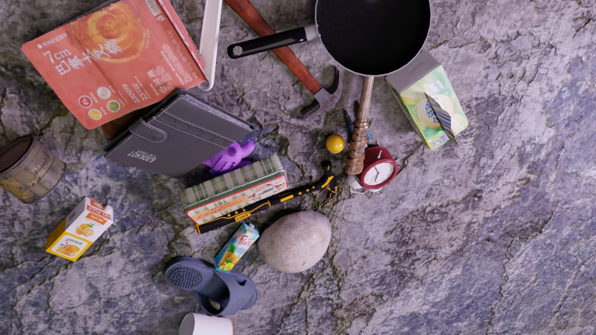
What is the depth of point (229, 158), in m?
0.926
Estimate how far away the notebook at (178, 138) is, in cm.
86.2
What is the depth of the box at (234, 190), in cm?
98.5
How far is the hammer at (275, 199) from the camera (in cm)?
107.7
